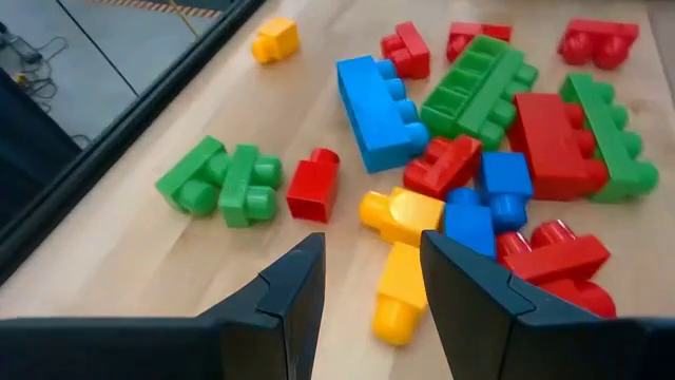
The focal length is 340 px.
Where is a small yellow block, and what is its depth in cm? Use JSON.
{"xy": [277, 40], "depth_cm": 39.7}
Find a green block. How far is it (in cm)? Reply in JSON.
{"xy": [634, 174], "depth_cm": 24.8}
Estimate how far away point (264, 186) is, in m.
0.287
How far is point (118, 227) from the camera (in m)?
0.292
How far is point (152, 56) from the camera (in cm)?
206.5
